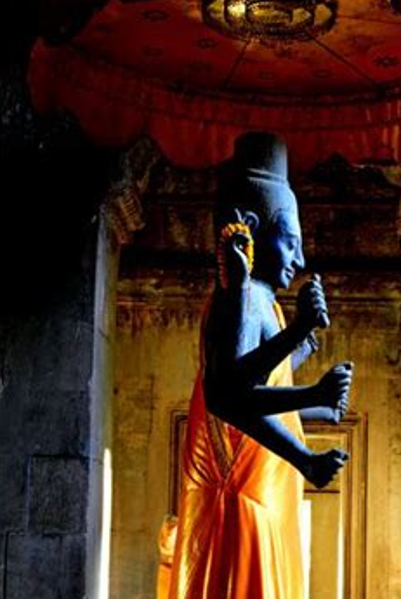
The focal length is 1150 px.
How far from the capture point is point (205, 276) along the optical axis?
11298mm

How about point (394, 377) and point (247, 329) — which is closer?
point (247, 329)

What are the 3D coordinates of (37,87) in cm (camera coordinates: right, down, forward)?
(-84, -110, 617)

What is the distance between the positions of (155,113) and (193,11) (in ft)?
3.33

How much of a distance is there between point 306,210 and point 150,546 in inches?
145

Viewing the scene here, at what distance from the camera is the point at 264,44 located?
625cm

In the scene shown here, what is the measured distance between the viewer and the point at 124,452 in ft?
38.0

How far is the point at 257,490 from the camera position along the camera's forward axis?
5605 millimetres

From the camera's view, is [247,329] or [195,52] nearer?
[247,329]

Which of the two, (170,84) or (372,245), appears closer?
(170,84)

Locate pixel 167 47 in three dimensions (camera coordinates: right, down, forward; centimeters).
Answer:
(-18, -137, 642)

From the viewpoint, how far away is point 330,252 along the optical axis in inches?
444

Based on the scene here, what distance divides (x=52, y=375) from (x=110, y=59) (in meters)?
2.30

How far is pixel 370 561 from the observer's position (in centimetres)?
1139

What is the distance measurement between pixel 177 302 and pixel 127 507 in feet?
6.94

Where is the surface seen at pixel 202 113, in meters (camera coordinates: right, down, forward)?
(0.01, -1.10, 6.95)

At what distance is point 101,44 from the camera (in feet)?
21.0

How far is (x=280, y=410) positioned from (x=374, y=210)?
20.8 ft

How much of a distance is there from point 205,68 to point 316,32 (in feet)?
2.87

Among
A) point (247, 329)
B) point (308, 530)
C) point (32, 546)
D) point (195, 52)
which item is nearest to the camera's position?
point (247, 329)

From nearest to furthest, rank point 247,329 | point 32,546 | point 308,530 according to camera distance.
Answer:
point 247,329 < point 32,546 < point 308,530

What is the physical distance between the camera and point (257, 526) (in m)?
5.53

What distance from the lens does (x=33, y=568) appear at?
7643mm
